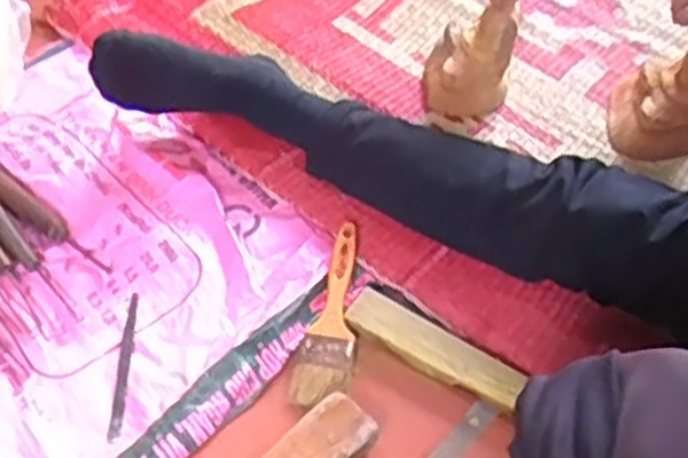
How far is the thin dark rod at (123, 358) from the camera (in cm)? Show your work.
Edges: (134, 292), (113, 440)
True size ≈ 12.4 cm
Size in the image = sqrt((134 - 113)^2 + (440 - 292)^2) = 149 px
Focal length ≈ 890 px
Depth = focal length * true size / size in the image = 890 * 12.4 / 149 = 74.1 cm
